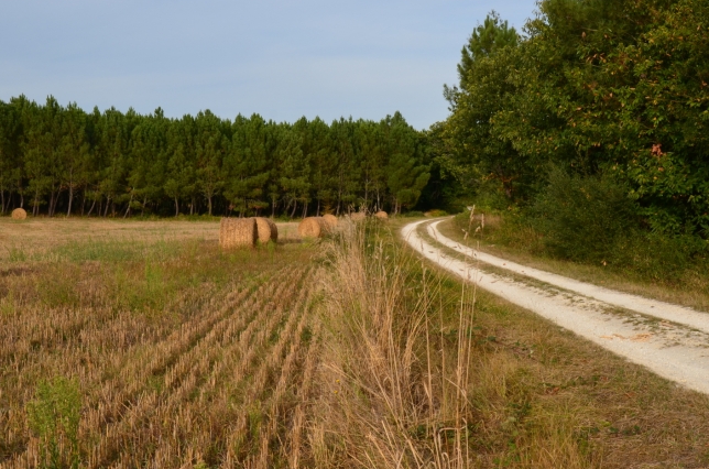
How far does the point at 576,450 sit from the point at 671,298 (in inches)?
299

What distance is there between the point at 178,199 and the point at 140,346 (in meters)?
60.3

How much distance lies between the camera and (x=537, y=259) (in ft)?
60.3

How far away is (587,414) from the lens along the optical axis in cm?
474

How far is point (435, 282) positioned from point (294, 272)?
5658 millimetres

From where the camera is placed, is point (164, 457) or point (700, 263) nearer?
point (164, 457)

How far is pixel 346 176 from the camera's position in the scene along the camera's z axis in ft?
222

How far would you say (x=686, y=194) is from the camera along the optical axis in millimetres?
13841

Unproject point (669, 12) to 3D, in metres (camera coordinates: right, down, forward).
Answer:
(7.93, -5.58, 13.96)

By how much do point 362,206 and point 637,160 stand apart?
24.6ft

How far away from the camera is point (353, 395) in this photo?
5070mm

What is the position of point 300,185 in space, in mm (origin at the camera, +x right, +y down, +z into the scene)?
(-6222, -5589, 63116)

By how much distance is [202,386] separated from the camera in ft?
19.6

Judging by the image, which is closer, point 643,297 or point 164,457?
point 164,457

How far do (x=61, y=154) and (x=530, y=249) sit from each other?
49167 millimetres

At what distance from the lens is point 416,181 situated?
69782mm

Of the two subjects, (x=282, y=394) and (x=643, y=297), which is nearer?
(x=282, y=394)

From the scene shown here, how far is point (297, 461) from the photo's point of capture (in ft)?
13.4

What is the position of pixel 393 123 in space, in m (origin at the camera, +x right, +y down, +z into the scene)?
(5.45, -15.43, 77.25)

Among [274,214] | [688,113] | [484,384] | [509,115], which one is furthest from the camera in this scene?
[274,214]

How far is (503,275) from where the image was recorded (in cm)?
1426

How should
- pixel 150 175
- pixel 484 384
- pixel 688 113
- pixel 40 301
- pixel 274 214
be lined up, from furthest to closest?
pixel 274 214 > pixel 150 175 > pixel 688 113 > pixel 40 301 > pixel 484 384

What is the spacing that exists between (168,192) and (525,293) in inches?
2095
